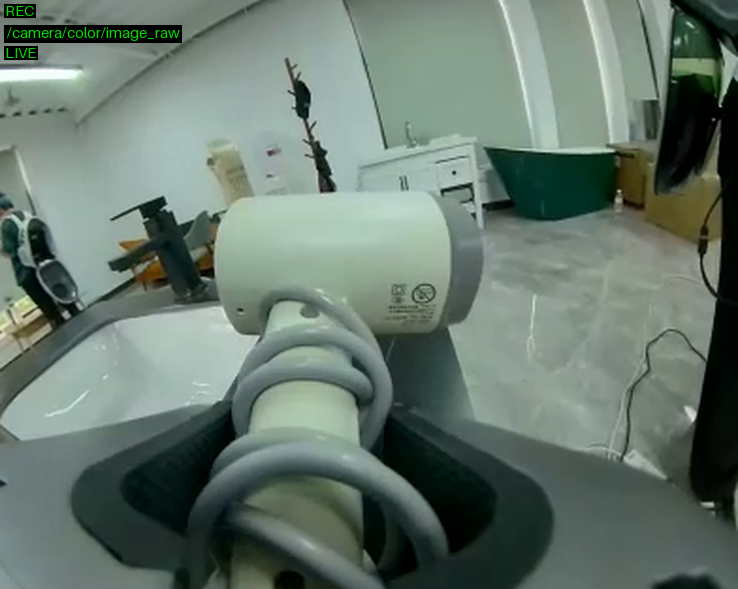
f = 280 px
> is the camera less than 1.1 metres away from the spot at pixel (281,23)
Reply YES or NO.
NO.
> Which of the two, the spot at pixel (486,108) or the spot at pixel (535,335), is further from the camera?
The spot at pixel (486,108).
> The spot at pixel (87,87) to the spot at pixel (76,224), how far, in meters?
1.86 metres.
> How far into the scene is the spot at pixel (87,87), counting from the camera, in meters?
1.89 metres.
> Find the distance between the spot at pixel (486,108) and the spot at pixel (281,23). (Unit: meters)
2.23 metres.
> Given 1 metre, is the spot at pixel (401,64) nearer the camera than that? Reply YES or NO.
NO.
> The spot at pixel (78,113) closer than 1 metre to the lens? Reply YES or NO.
NO.
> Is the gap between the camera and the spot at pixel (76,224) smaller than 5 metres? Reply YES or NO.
YES.
